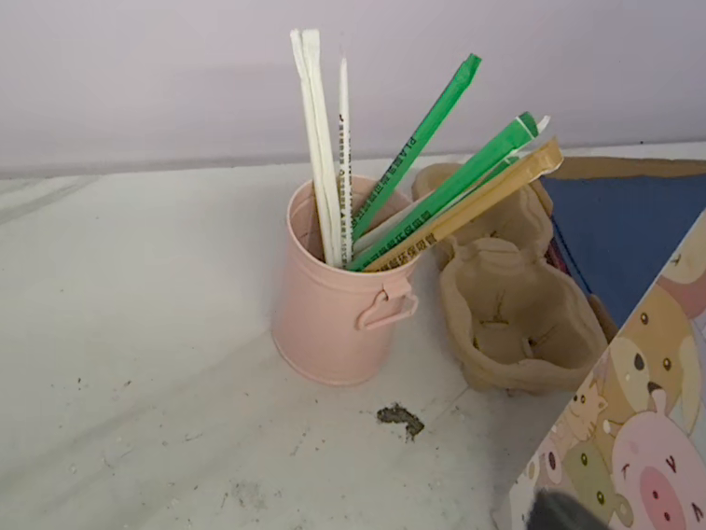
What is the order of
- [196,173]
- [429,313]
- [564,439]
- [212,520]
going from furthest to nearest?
[196,173] > [429,313] > [212,520] > [564,439]

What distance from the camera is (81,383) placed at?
1.447ft

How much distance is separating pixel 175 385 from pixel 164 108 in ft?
0.88

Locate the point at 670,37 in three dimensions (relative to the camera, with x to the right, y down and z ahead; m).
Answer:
(0.317, -0.224, 0.712)

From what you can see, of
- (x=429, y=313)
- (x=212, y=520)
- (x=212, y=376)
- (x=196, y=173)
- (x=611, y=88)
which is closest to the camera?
(x=212, y=520)

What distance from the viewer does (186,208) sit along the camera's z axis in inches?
22.61

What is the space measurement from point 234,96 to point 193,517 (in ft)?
1.19

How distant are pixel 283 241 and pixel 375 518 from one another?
230 mm

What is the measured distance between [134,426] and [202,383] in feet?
0.19

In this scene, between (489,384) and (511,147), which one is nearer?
(511,147)

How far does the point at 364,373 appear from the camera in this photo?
485 mm

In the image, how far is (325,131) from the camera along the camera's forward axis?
444 mm

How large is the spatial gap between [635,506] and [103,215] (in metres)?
0.44

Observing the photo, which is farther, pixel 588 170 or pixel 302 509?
pixel 588 170

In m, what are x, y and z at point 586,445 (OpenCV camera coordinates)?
(0.107, 0.078, 0.352)

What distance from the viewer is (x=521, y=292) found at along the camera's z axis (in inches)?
20.94

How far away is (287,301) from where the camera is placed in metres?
0.46

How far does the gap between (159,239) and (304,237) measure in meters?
0.16

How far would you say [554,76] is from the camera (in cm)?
70.6

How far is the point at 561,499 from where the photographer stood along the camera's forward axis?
0.10 meters

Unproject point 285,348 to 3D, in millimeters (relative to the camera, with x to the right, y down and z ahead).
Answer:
(-55, 57, 487)

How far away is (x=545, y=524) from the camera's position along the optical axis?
105 millimetres

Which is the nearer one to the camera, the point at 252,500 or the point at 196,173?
the point at 252,500
